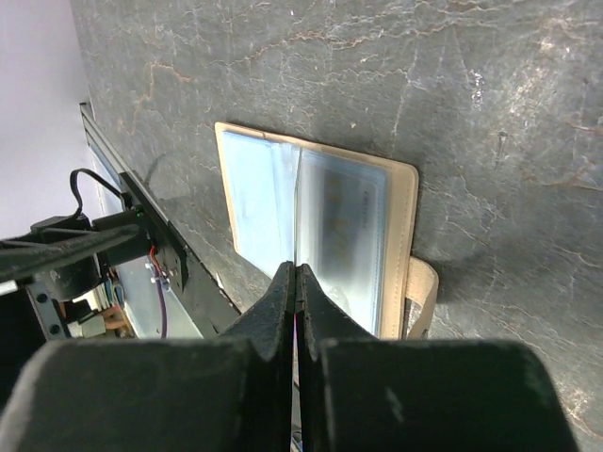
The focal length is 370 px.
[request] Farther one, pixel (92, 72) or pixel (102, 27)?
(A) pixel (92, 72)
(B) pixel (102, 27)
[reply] A
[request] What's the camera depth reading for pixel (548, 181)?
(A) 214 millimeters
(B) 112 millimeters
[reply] B
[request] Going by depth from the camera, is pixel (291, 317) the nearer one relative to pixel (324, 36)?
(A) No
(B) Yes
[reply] B
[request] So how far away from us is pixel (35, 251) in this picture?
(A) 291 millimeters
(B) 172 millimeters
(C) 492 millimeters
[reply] B
